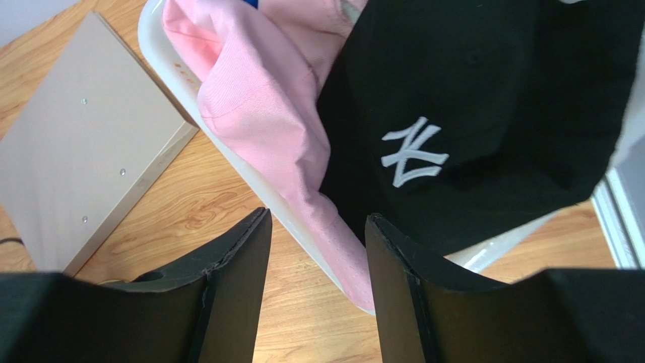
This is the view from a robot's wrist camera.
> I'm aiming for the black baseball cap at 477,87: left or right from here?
Right, no doubt.
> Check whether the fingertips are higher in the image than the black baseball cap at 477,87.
No.
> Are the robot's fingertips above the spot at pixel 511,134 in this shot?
No.
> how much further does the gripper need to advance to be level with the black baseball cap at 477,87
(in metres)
0.042m ahead.
